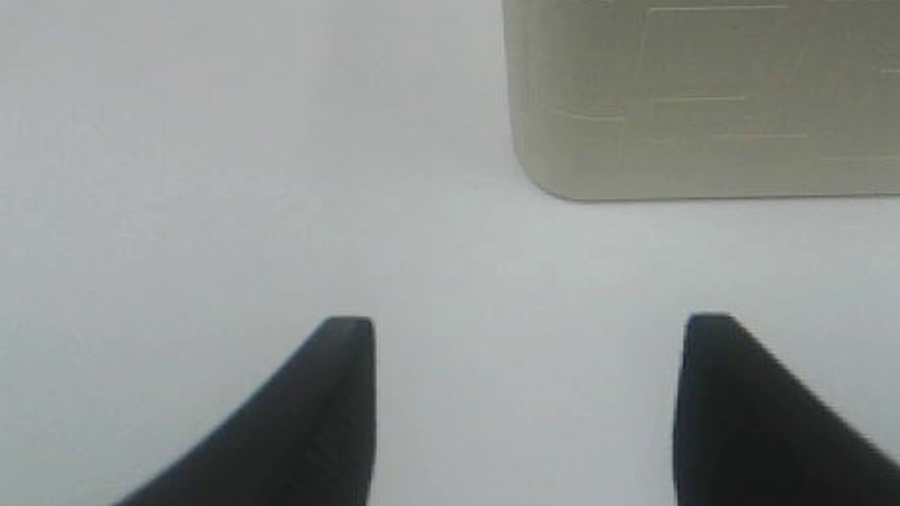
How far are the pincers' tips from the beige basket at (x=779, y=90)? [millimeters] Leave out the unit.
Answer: 229
